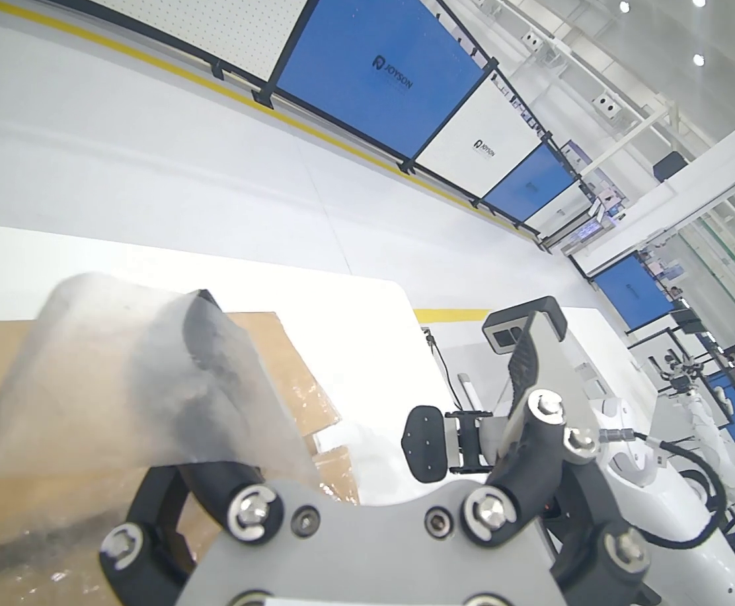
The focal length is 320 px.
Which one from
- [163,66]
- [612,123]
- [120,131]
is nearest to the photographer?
[120,131]

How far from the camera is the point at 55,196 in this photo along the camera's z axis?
966 millimetres

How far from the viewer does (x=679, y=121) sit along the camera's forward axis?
423.2 cm

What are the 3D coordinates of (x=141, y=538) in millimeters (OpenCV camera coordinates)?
(-47, 49, 63)

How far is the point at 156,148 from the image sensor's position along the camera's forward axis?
1317 millimetres

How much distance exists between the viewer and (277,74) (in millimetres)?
1996

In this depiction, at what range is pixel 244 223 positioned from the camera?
1.42m

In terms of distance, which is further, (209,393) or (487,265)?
(487,265)

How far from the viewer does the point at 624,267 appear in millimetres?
4858

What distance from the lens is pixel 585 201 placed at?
14.453 ft

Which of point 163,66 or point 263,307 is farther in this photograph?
point 163,66

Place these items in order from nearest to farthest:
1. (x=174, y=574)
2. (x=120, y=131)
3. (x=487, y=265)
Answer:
(x=174, y=574) < (x=120, y=131) < (x=487, y=265)

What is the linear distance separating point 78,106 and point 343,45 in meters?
1.54

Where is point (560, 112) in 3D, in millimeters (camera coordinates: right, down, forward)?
(3250, -3234, 5078)

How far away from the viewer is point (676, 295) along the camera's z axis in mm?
4663

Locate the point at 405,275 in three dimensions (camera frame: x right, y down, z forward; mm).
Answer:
(247, -174, 2022)

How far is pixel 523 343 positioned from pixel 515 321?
0.584 feet

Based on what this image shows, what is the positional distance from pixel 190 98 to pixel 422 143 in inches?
76.67

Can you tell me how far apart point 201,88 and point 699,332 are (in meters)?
6.08

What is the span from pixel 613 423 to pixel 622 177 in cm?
631.7

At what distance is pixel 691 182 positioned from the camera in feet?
12.60

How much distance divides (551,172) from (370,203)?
277.9cm

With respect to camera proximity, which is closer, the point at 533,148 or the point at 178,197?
the point at 178,197
